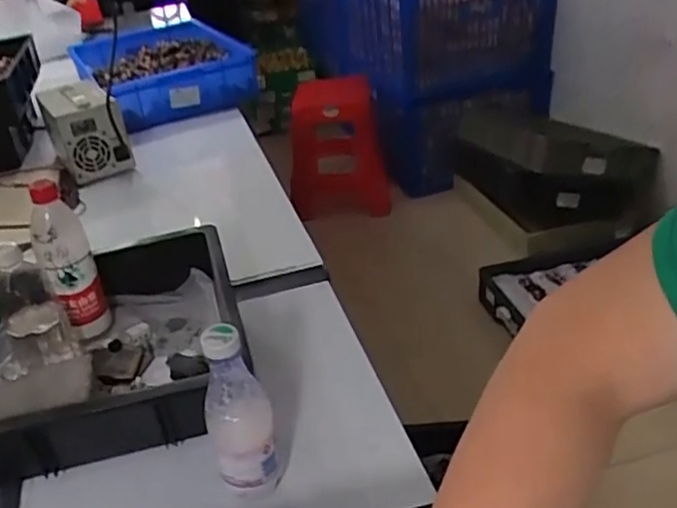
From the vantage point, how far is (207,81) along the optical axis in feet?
6.205

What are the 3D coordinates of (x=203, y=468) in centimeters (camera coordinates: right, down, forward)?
(-13.9, 22.0, 65.6)

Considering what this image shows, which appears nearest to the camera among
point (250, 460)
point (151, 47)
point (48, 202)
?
point (250, 460)

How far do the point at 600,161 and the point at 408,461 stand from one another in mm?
2024

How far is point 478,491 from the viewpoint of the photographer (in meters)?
0.332

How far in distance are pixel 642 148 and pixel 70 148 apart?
2.041m

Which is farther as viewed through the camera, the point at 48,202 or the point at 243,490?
the point at 48,202

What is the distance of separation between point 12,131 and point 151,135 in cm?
36.9

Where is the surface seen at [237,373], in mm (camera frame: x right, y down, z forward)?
(-89, 106, 567)

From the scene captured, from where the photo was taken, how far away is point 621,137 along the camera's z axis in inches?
93.64

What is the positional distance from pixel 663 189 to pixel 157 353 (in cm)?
240.1

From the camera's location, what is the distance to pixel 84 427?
629mm

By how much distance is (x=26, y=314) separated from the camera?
29.72 inches

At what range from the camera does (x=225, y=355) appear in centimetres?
53.3

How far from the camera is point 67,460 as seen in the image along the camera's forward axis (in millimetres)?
653

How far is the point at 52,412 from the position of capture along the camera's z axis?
607 mm

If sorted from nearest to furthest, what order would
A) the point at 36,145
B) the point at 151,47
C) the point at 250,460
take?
the point at 250,460 < the point at 36,145 < the point at 151,47

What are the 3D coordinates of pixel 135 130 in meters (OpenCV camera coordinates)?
(-0.545, -0.331, 1.692)

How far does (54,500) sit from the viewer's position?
2.028 feet

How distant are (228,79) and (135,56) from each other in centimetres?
50.0

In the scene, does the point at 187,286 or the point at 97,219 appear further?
the point at 97,219

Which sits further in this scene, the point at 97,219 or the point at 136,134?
the point at 136,134

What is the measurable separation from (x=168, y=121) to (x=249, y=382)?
4.432ft
